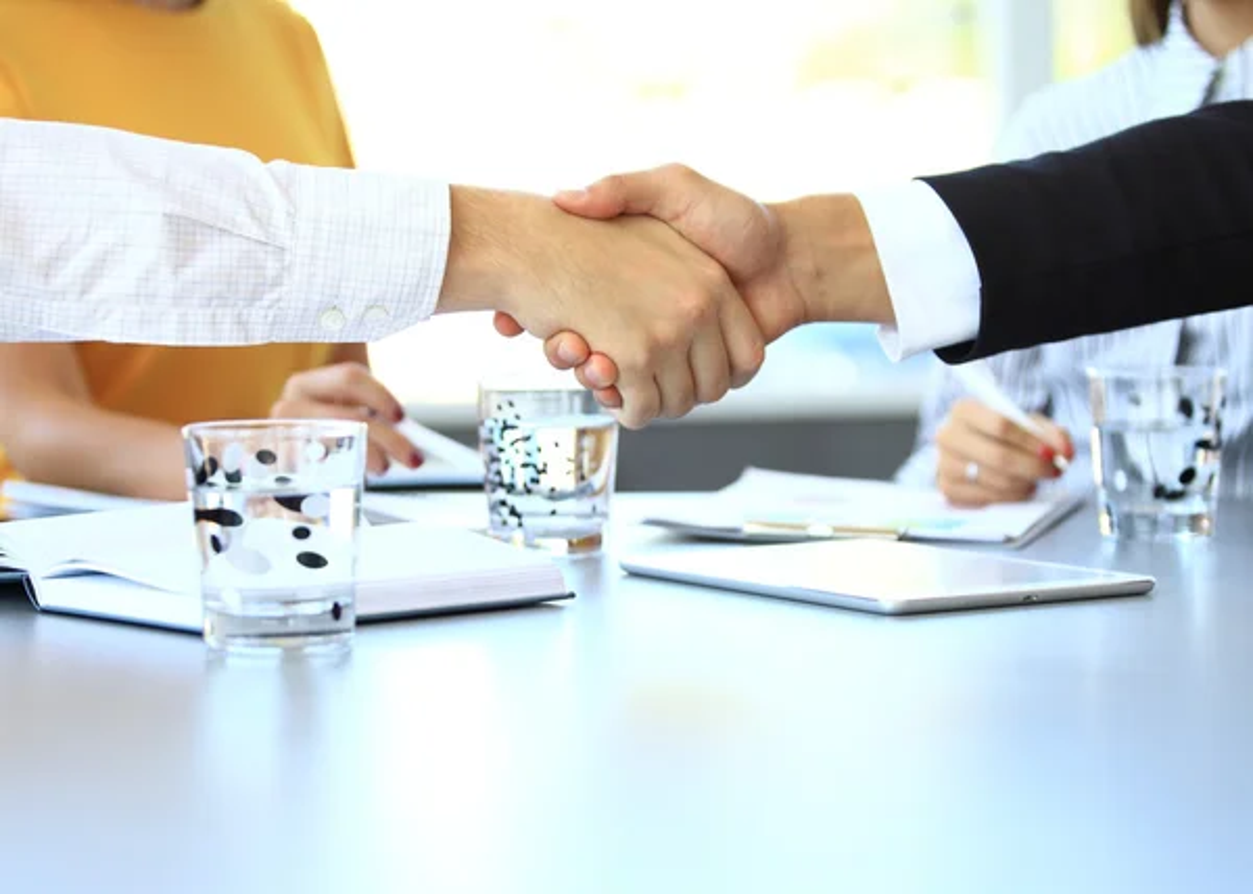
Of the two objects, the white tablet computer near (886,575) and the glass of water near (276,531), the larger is the white tablet computer.
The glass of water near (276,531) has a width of 2.5 in.
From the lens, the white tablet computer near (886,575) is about 44.8 in away.
